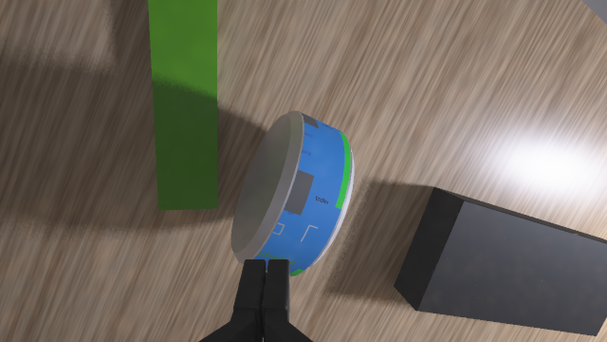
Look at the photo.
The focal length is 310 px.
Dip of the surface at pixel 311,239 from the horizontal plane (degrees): 10
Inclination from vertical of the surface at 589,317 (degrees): 90
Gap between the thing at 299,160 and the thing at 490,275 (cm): 11
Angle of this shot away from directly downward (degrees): 21
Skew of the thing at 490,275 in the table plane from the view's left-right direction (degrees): 19
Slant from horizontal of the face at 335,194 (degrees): 21
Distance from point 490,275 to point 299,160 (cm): 21
